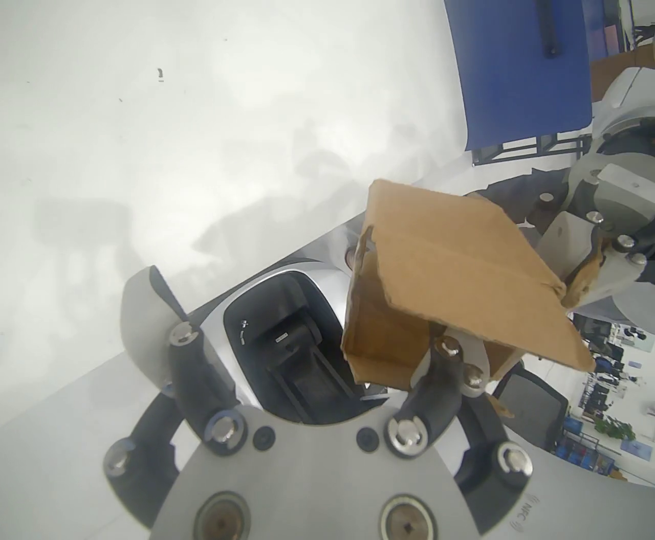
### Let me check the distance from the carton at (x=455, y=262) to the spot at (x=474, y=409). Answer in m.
Straight line: 0.06 m.

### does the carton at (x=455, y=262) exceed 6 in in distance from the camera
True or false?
False

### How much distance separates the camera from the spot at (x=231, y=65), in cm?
24 cm from the camera.

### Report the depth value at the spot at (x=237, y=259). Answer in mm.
That's 275 mm.

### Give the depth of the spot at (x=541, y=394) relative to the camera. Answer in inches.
The depth is 47 in.

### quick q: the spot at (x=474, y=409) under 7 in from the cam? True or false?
True

